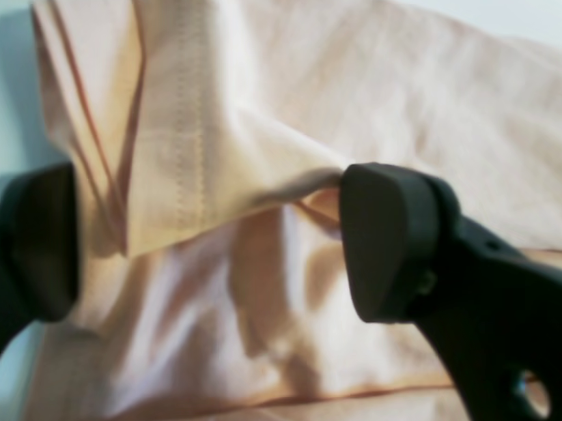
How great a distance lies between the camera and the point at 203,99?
102 mm

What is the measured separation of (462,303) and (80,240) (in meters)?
0.090

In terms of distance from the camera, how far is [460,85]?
153mm

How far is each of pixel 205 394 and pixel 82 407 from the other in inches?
1.32

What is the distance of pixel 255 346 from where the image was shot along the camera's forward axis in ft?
0.361

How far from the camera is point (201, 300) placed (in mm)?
108

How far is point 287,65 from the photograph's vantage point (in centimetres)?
13.0

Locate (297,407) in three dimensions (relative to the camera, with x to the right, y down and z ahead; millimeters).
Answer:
(4, 59, 112)

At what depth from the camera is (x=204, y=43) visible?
0.339 feet

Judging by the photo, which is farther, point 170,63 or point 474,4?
point 474,4

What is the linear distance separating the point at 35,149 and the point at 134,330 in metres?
0.073

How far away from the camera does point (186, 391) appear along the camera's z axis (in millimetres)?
102

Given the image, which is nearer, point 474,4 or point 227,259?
point 227,259

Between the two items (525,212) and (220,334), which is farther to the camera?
(525,212)

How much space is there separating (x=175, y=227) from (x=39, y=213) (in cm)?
3.3

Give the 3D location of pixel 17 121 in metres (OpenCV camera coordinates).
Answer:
(-0.091, -0.031, 0.116)

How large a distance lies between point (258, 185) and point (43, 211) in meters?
0.055

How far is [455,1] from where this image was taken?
18.4 centimetres

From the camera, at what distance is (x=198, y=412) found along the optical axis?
10.3 cm

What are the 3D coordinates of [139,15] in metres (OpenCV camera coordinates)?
(-0.041, -0.057, 0.104)

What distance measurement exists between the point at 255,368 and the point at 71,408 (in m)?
0.052
